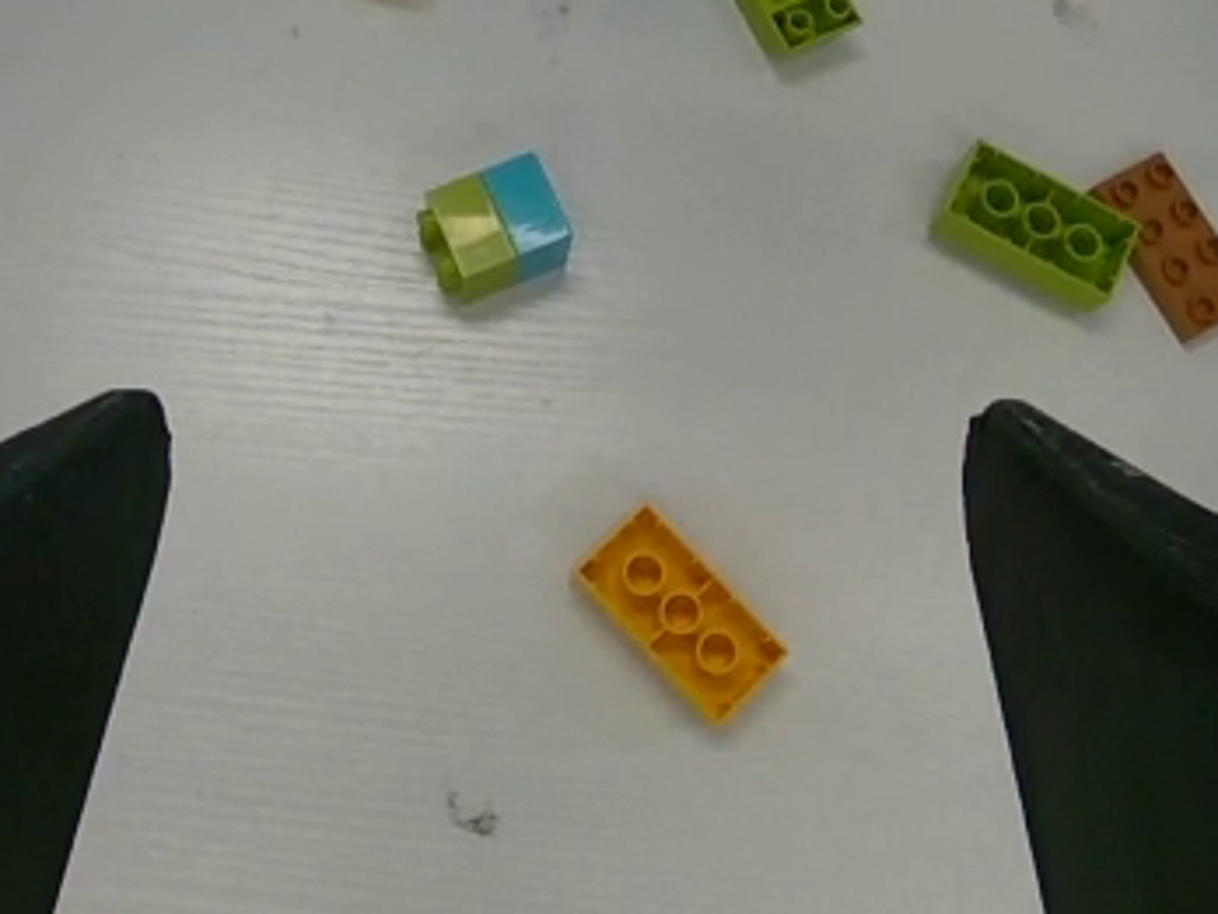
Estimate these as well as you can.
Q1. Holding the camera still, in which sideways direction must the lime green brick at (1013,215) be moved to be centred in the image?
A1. left

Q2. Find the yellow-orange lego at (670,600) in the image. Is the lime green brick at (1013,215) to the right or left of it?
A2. right

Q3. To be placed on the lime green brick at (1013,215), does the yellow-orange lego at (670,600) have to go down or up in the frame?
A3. up

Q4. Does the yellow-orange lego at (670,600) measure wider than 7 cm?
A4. no

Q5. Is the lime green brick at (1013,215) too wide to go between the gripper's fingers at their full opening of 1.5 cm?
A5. yes

